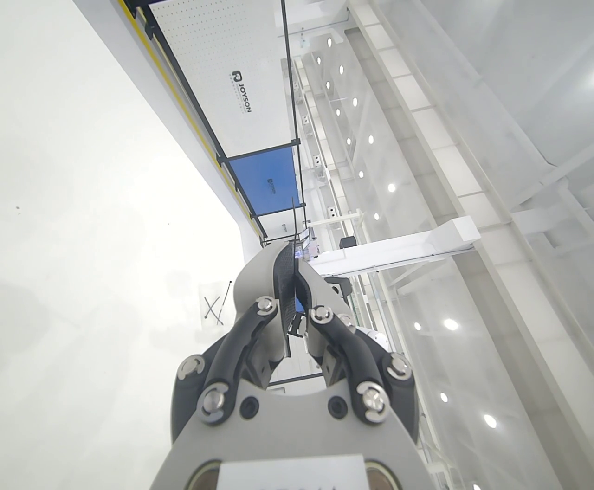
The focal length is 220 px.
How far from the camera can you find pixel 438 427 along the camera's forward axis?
4.41m

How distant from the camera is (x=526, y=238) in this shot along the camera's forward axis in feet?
9.85

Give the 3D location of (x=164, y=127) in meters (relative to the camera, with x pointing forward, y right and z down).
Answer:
(0.418, -0.263, -0.264)

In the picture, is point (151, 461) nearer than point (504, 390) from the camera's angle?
Yes

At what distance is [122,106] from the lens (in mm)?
312

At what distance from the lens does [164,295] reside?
1.061ft

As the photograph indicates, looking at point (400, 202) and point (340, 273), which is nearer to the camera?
point (340, 273)

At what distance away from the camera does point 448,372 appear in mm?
4093

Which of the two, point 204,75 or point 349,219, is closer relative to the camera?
point 204,75

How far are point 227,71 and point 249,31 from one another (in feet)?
1.12

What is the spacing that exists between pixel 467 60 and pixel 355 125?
9.216 feet

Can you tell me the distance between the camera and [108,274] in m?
0.24

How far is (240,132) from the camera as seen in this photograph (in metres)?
2.28

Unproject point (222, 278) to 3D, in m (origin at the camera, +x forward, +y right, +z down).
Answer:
(0.560, -0.193, 0.055)

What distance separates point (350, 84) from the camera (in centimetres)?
569.0

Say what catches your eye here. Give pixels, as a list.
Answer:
- held zip tie (294, 222)

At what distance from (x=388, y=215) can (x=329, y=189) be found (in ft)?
6.68

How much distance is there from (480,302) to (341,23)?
6.97 meters
